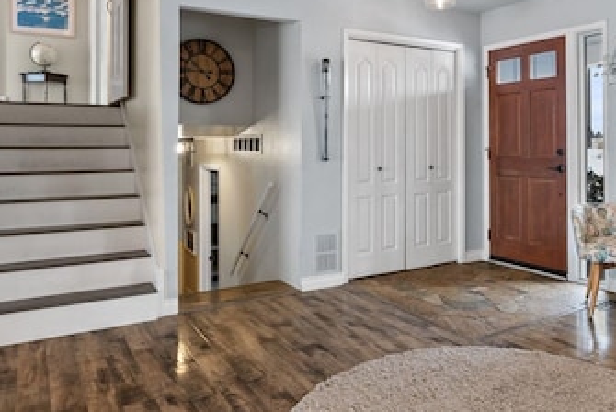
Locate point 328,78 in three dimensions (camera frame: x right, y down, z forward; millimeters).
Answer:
(183, -1088, 4889)

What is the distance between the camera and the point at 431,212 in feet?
18.1

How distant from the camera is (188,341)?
3.83 meters

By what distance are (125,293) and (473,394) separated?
2.51 meters

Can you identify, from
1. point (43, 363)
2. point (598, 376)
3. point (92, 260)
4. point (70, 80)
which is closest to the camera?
point (598, 376)

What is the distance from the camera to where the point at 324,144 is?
495 cm

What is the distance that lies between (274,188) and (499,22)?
8.72 feet

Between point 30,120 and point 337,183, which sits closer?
point 337,183

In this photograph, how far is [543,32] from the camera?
4.80 meters

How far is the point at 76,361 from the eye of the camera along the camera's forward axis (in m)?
3.59

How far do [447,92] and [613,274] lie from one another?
88.8 inches

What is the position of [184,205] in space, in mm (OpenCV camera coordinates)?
(-1612, -46, 8293)

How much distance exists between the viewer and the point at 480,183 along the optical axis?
18.7ft

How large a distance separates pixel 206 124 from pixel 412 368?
359 cm

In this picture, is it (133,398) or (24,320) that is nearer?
(133,398)

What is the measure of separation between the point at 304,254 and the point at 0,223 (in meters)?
2.19

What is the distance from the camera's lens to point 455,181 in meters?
5.60

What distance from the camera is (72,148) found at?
548 cm

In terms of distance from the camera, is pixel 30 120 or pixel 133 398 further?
pixel 30 120

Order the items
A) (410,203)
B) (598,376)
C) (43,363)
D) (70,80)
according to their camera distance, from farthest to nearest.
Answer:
(70,80)
(410,203)
(43,363)
(598,376)

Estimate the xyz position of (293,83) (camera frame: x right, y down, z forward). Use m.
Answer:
(-0.11, -1.04, 4.94)

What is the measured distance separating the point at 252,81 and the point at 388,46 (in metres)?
1.52

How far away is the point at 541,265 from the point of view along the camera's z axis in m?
5.11
